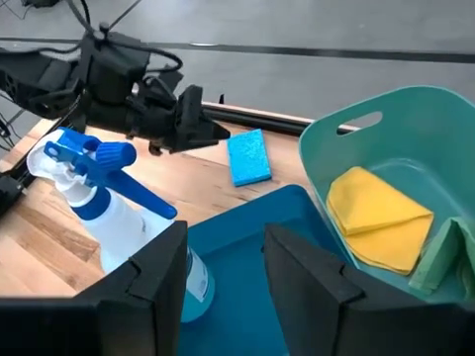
If one person said the spray bottle at [73, 159] is left of the blue sponge and another said the blue sponge is left of the spray bottle at [73, 159], which claim would be right, the first claim or the second claim?
the first claim
Suppose the spray bottle at [73, 159] and the blue sponge swapped spots. In the image, which side of the spray bottle at [73, 159] would the blue sponge then be on: right or left?
left
A robot reported the spray bottle at [73, 159] as the less distant object compared with the blue sponge. Was that report accurate?
yes
